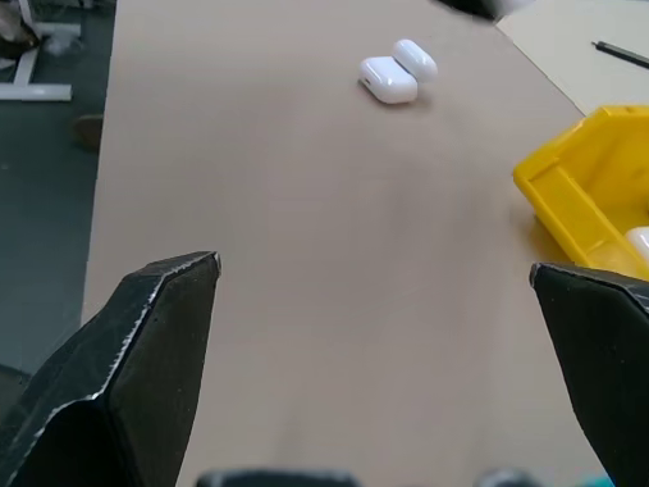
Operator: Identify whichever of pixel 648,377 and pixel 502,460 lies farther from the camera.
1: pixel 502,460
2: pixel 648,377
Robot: 1
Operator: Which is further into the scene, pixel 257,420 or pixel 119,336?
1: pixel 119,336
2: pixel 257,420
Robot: 2
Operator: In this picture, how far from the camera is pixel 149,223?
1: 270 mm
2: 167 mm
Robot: 1
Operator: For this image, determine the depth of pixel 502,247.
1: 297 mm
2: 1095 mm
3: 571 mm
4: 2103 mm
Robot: 1
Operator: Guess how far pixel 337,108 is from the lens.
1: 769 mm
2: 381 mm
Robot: 2
